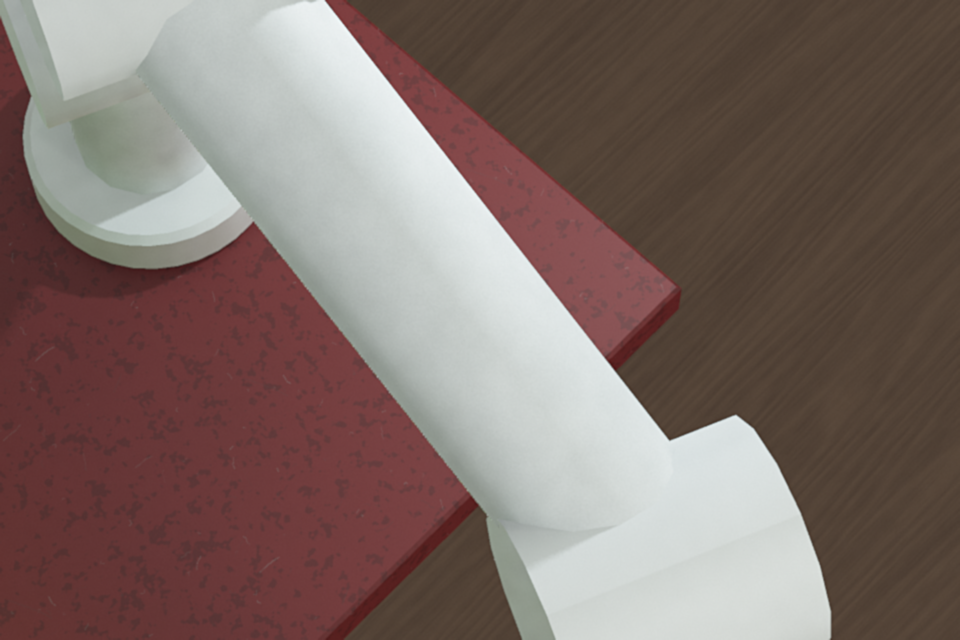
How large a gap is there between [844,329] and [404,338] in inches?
55.23

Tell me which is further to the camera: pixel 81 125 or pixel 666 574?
pixel 81 125

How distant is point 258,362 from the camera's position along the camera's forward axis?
1.494 metres

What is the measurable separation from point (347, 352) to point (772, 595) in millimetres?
407

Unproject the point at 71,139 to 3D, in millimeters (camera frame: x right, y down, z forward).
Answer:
(-200, -88, 1503)

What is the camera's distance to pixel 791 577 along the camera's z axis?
1138 millimetres

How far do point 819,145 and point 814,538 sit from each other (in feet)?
1.136

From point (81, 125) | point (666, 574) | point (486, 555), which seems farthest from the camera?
point (486, 555)

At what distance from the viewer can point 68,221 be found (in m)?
1.489

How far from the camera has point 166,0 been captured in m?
1.104

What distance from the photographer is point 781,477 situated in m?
1.144

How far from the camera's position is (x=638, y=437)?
114.8 centimetres

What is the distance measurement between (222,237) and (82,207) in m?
0.070

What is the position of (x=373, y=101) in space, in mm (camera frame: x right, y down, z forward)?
(-39, -80, 1129)

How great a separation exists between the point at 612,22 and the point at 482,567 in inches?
19.62

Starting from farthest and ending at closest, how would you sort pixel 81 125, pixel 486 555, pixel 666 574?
pixel 486 555, pixel 81 125, pixel 666 574

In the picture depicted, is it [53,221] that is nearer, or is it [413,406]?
[413,406]

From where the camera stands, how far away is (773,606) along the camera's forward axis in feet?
3.743

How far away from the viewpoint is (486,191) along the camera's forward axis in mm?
1530

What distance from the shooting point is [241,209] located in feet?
4.908

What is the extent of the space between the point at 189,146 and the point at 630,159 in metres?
1.124

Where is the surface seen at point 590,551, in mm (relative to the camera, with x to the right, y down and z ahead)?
(41, 85, 1133)
